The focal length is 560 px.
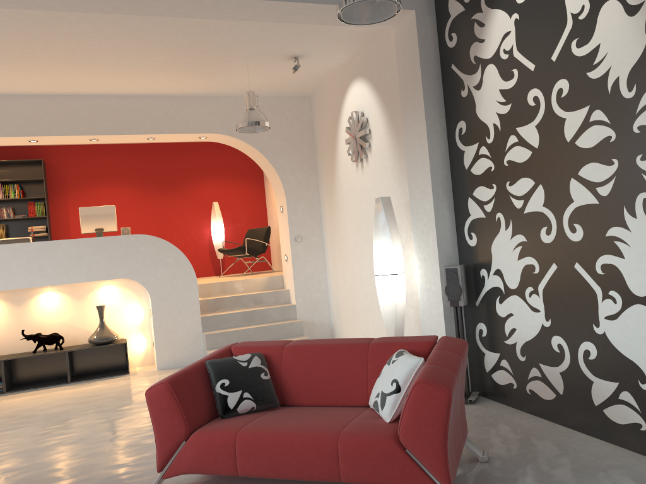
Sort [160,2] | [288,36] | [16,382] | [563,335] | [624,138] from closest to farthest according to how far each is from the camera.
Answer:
[624,138], [563,335], [160,2], [288,36], [16,382]

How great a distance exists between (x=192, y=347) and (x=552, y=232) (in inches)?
195

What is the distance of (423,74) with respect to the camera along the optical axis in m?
4.76

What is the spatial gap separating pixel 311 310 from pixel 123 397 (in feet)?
9.33

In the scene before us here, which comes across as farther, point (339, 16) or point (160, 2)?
point (160, 2)

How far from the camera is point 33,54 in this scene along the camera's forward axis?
547 centimetres

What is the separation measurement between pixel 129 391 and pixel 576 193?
15.9 ft

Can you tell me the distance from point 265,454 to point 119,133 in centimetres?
526

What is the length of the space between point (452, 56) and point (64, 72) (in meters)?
4.11

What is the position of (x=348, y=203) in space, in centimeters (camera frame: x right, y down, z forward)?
(32, -48, 697)

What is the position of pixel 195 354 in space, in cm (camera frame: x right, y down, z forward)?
(-165, 146, 725)

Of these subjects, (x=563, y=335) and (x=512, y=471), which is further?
(x=563, y=335)

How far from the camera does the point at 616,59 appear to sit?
317 centimetres

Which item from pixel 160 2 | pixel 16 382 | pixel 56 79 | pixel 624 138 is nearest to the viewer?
pixel 624 138

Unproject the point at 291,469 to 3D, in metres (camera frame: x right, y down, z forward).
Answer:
(-0.17, 1.20, 2.94)

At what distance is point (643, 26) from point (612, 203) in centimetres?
97

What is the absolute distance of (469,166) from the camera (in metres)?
4.56

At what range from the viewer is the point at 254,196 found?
35.0 feet

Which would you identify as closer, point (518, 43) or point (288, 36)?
point (518, 43)

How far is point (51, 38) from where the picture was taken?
16.8 ft

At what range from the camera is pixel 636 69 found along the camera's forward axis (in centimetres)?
306

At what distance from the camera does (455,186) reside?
4.77 m

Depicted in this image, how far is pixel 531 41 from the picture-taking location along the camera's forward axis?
378 cm
